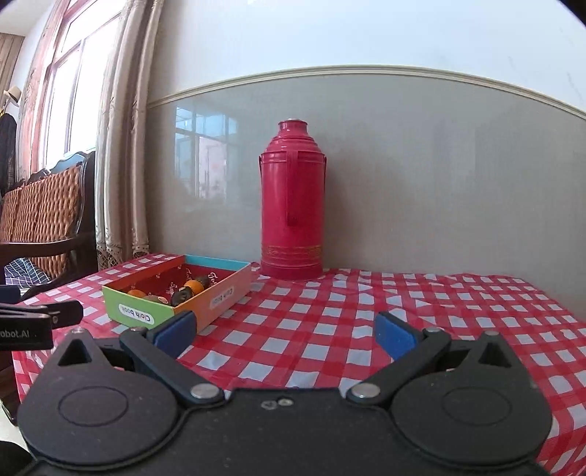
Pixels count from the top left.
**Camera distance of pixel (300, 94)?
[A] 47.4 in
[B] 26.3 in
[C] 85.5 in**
B

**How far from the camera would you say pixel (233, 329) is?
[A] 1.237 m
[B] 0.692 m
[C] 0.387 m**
C

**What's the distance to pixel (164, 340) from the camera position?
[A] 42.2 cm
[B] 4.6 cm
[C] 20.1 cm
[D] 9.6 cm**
D

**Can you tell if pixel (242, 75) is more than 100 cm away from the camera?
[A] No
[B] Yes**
A

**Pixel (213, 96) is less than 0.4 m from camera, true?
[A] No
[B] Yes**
A

